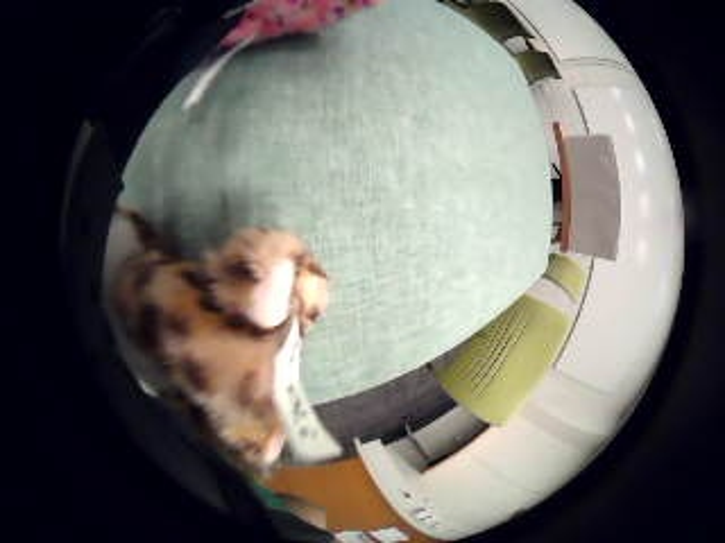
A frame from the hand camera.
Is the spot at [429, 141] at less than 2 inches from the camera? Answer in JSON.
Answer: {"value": false}
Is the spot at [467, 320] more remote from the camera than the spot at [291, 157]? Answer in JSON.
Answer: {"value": true}
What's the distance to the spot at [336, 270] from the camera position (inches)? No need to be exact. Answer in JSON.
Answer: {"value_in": 4}
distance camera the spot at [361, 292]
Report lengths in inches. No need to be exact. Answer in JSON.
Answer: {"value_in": 4}
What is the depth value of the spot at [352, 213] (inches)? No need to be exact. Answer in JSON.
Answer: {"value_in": 3}
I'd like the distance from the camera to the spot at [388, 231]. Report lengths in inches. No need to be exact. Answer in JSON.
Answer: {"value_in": 4}
